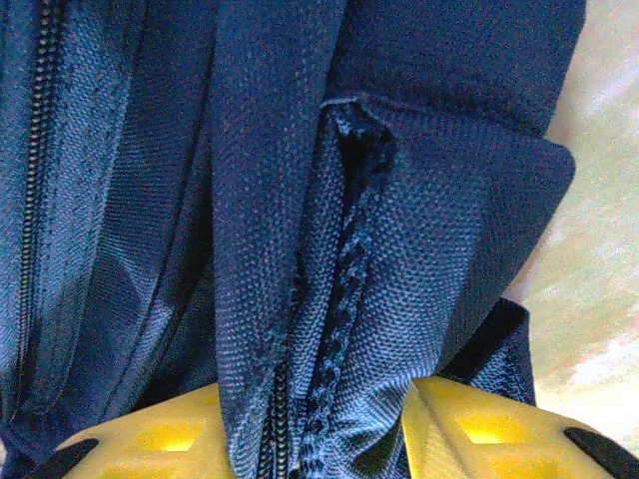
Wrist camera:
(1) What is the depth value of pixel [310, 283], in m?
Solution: I'd say 0.069 meters.
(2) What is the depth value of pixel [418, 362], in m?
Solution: I'd say 0.074 meters.
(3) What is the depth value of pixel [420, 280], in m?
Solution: I'd say 0.068 meters.
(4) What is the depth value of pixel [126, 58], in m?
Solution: I'd say 0.089 meters.
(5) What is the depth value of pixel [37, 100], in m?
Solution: I'd say 0.093 meters.
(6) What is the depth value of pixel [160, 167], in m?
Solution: I'd say 0.091 meters.
